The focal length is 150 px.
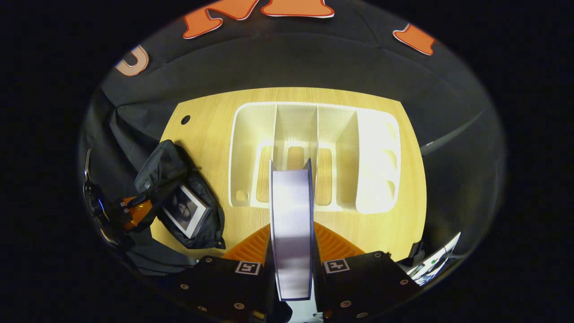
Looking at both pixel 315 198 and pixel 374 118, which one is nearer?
pixel 374 118

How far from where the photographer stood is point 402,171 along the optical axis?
35.7cm

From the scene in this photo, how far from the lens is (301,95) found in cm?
45.9

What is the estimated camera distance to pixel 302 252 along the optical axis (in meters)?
0.107

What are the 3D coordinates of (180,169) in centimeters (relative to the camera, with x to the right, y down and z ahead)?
(-34.0, 1.5, 36.7)

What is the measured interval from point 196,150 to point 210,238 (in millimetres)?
344

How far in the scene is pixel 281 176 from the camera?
12.9 centimetres

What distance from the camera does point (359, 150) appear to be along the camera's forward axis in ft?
0.763

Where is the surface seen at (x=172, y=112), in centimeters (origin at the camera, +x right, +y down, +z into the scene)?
(-59.2, -30.6, 51.5)

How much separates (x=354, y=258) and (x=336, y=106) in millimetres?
255

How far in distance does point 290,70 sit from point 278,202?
44.9cm

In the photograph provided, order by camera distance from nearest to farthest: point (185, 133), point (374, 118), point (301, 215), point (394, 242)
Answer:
point (301, 215) → point (374, 118) → point (394, 242) → point (185, 133)

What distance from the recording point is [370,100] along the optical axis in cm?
43.5

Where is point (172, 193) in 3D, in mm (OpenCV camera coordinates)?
(-383, 107, 358)

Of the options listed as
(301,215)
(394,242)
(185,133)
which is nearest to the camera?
(301,215)

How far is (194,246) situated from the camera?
0.323 m

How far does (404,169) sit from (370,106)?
27.9cm

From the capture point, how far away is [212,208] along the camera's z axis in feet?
1.169

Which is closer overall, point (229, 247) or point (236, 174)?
point (236, 174)

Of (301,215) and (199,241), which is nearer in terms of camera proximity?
(301,215)

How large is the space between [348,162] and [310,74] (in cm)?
34.6

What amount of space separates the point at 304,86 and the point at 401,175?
486mm

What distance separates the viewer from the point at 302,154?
393 mm
